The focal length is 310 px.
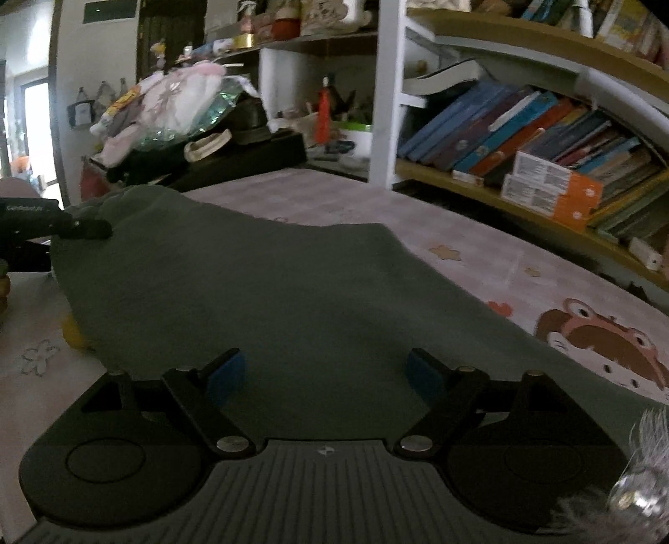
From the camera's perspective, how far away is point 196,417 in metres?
0.064

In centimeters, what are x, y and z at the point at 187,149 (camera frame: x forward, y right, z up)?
(52.8, -26.5, 25.0)

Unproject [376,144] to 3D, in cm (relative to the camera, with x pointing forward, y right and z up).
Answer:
(48.7, 8.9, 22.4)

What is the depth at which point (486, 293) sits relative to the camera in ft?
0.843

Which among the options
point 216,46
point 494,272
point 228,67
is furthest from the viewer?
point 216,46

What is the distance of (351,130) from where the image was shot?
1.895 feet

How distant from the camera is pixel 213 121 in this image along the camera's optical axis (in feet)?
1.563

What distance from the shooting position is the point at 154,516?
0.033 m

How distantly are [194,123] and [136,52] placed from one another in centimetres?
221.8

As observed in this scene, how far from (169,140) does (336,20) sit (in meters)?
0.371

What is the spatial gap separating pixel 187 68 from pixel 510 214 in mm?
676

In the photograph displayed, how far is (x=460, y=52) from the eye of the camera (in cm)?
52.9

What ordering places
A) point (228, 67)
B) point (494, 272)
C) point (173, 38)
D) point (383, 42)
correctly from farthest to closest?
point (173, 38) → point (228, 67) → point (383, 42) → point (494, 272)

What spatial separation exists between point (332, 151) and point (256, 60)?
36.5 cm

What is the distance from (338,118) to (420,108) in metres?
0.247

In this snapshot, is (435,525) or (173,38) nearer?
(435,525)

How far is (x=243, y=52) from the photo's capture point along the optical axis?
0.672m

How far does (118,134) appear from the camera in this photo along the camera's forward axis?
0.490m

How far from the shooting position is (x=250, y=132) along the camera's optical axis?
0.549 metres

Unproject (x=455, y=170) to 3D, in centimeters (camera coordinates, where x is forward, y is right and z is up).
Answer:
(46.5, 22.0, 17.9)

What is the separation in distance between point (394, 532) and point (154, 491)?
3.9 cm

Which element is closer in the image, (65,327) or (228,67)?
(65,327)

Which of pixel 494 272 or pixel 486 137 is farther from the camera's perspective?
pixel 486 137
